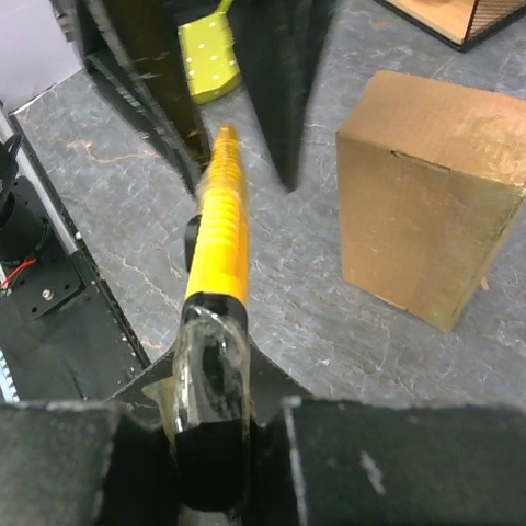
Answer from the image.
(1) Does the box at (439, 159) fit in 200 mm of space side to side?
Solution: Yes
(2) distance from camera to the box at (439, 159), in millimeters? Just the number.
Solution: 204
